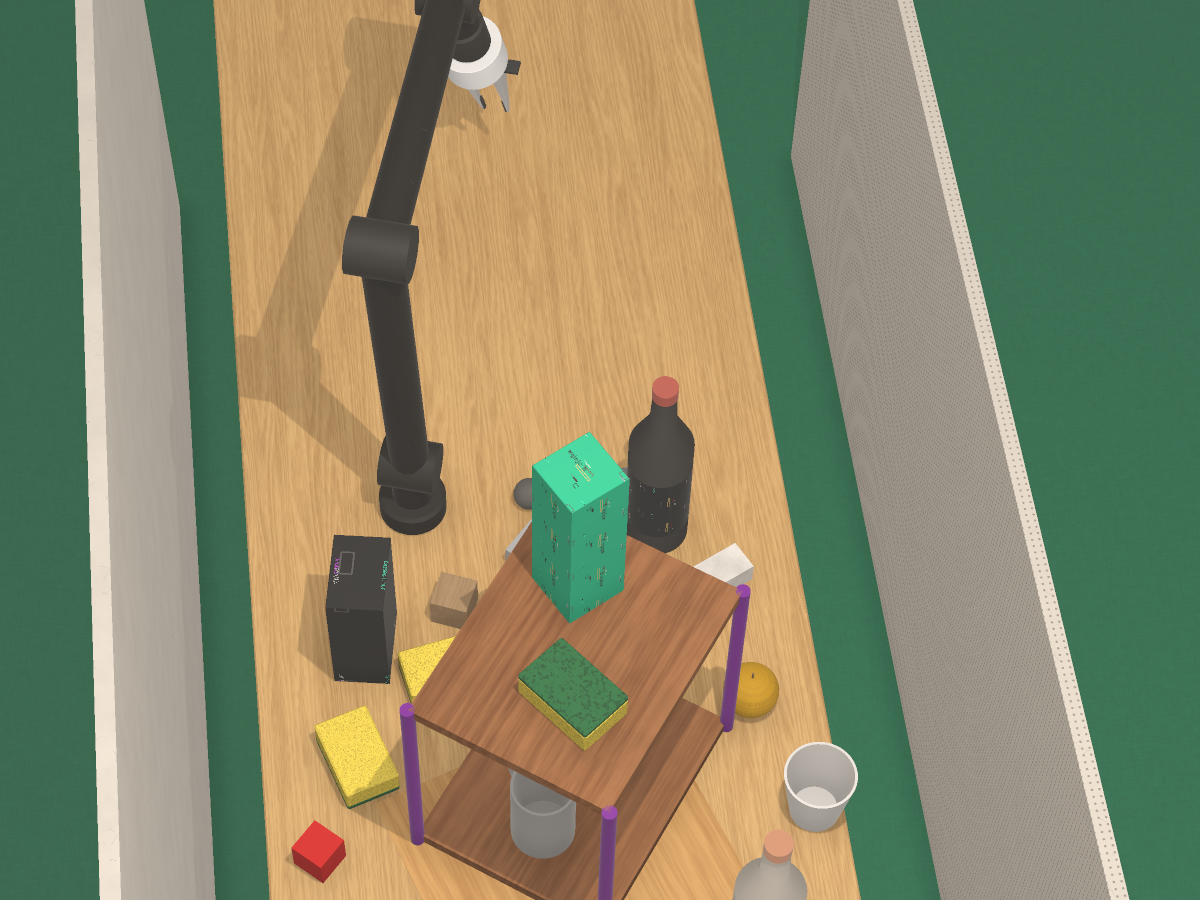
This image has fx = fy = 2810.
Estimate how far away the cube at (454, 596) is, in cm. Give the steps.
Actual size ≈ 6.0 cm
Edge pixels: (447, 625), (460, 576)
Size in the image = √((460 − 447)² + (625 − 576)²) = 51 px
Depth = focal length × actual size / size in the image = 2810 × 6.0 / 51 = 330.6 cm
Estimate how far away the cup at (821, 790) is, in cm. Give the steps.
Actual size ≈ 9.8 cm
Edge pixels: (821, 742), (821, 830)
Size in the image = 830 − 742 = 88 px
Depth = focal length × actual size / size in the image = 2810 × 9.8 / 88 = 312.9 cm
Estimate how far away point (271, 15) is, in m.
3.805
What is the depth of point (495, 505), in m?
3.390
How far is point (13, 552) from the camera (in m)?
4.259
